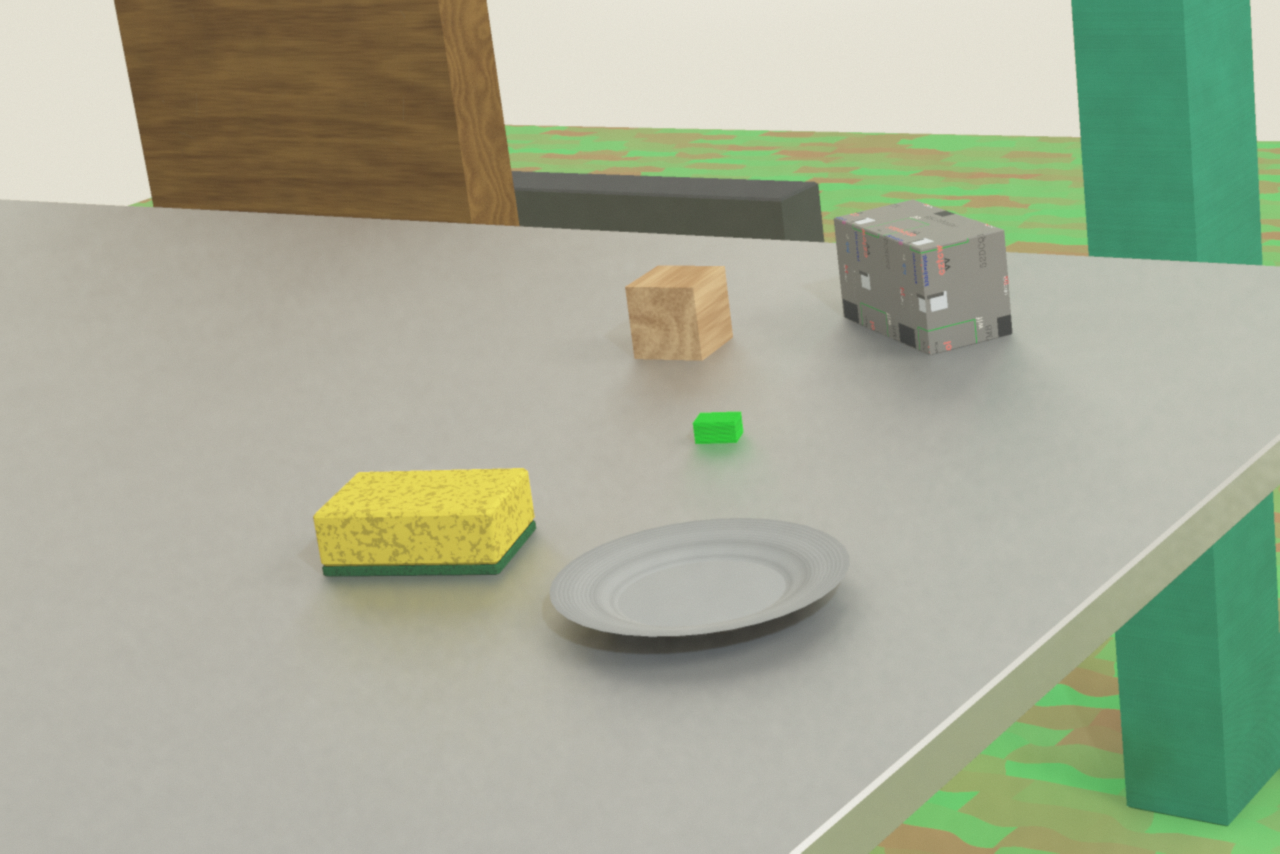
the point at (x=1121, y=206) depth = 2.69 m
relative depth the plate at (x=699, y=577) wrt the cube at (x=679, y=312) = -0.38 m
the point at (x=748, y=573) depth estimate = 1.29 m
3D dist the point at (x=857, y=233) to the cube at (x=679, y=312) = 0.13 m
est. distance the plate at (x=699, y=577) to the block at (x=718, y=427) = 0.22 m
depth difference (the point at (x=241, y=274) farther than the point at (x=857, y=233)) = 0.40 m
